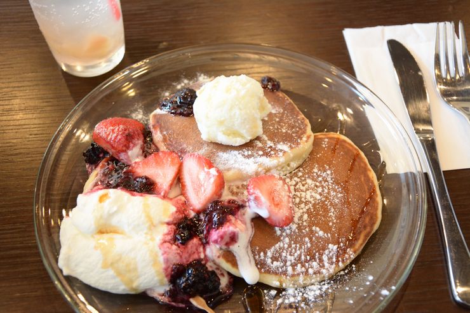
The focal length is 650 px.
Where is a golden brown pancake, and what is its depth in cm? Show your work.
Location: (248, 155)
Edges: (153, 139), (312, 141)
Size in the image = sqrt((312 - 153)^2 + (141 - 139)^2) = 159 px
Physical size ≈ 10.7 cm
Distance = focal length * physical size / size in the image = 650 * 10.7 / 159 = 43.7 cm
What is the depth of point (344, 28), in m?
0.55
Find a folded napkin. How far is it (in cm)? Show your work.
Location: (390, 90)
Edges: (367, 28), (469, 167)
Size in the image = sqrt((469 - 367)^2 + (167 - 28)^2) = 172 px
Physical size ≈ 13.6 cm
Distance = focal length * physical size / size in the image = 650 * 13.6 / 172 = 51.4 cm
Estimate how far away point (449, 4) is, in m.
0.58
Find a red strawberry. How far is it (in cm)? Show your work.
Location: (200, 181)
Edges: (194, 153), (205, 207)
Size in the image = sqrt((205 - 194)^2 + (207 - 153)^2) = 55 px
Physical size ≈ 3.5 cm
Distance = focal length * physical size / size in the image = 650 * 3.5 / 55 = 41.4 cm
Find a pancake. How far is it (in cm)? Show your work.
Location: (319, 218)
Edges: (269, 284), (364, 155)
Size in the image = sqrt((364 - 269)^2 + (284 - 155)^2) = 160 px
Physical size ≈ 10.1 cm
Distance = focal length * physical size / size in the image = 650 * 10.1 / 160 = 41.0 cm
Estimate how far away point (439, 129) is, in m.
0.48
